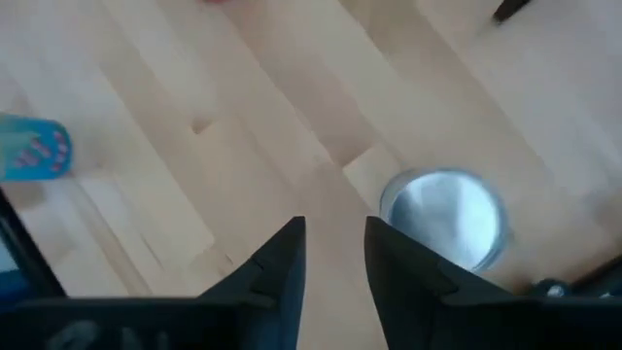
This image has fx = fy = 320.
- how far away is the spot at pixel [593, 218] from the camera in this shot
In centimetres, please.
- The camera is 25.5 centimetres from the spot at pixel [593, 218].
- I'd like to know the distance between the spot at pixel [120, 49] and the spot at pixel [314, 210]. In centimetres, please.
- Roughly 26.6 centimetres.
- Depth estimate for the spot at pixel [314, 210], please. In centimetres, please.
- The depth is 29.7 centimetres.
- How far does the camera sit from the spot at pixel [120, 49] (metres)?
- Maybe 0.329 metres.
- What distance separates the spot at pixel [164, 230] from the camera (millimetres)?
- 326 millimetres, roughly.
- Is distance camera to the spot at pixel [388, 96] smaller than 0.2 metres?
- no
